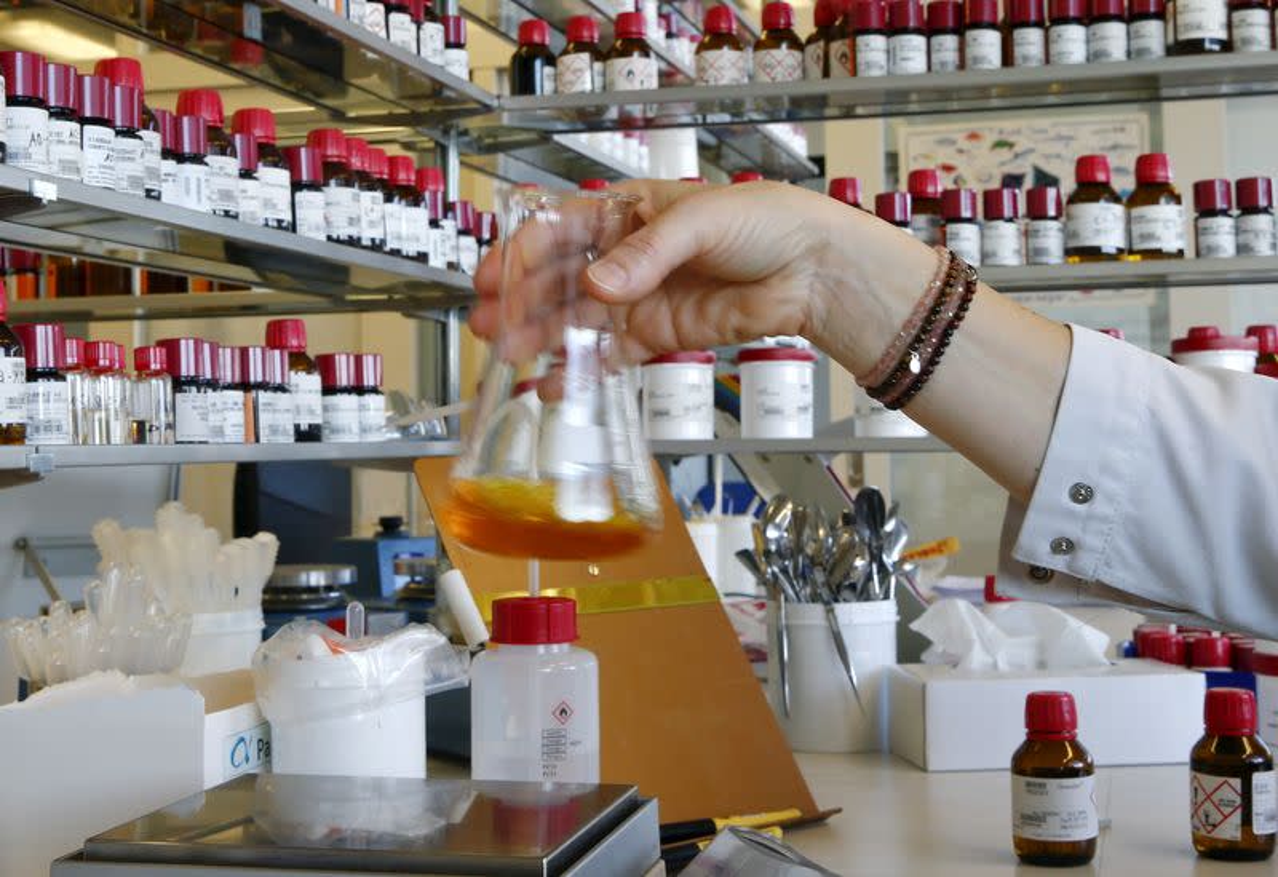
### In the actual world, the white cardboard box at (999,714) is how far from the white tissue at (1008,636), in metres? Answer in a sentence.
A straight line from the white cardboard box at (999,714) to the white tissue at (1008,636) would be 0.10 m long.

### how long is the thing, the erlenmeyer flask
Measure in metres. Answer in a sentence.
Along its longest axis, the erlenmeyer flask measures 0.15 m.

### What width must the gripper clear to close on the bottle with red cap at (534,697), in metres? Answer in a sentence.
The physical width of the bottle with red cap at (534,697) comes out to 0.06 m.

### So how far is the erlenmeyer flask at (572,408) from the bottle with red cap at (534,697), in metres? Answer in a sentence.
The distance of the erlenmeyer flask at (572,408) from the bottle with red cap at (534,697) is about 0.27 m.

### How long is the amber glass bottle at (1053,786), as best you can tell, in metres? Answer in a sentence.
The real-world length of the amber glass bottle at (1053,786) comes to approximately 0.09 m.

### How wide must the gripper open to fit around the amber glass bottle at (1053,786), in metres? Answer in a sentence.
The width of the amber glass bottle at (1053,786) is 0.04 m.

